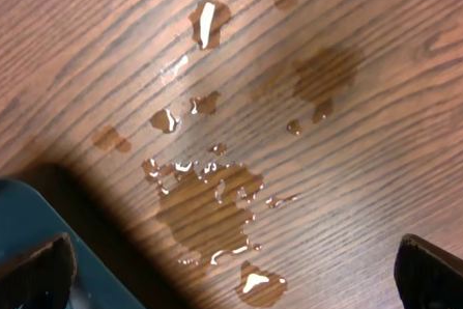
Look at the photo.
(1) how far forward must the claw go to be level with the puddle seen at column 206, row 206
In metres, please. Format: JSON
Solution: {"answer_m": 0.12}
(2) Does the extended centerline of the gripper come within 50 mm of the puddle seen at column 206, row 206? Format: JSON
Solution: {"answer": false}
